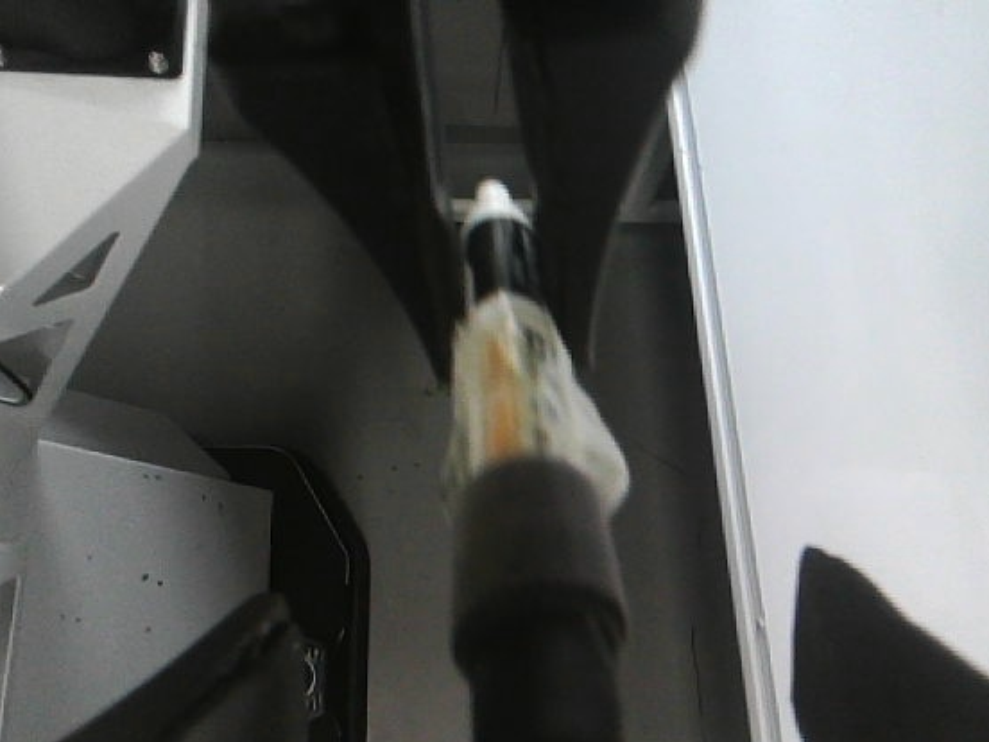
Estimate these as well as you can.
Query: Point to a white metal bracket, then give the depth in meters.
Result: x=76, y=269, 0.444 meters
